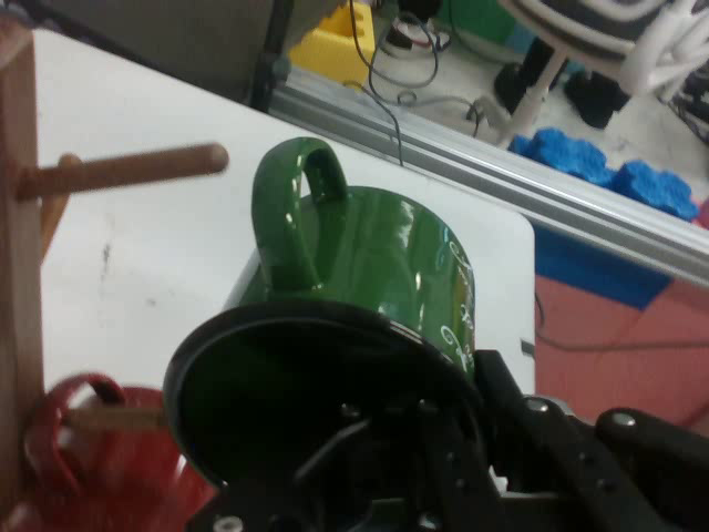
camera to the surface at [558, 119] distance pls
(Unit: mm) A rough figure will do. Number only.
2776
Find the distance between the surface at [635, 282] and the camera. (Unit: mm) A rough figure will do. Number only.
1167
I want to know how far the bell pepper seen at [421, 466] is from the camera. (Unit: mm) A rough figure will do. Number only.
not in view
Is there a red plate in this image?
no
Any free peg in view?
yes
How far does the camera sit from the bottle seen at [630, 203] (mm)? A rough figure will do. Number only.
not in view
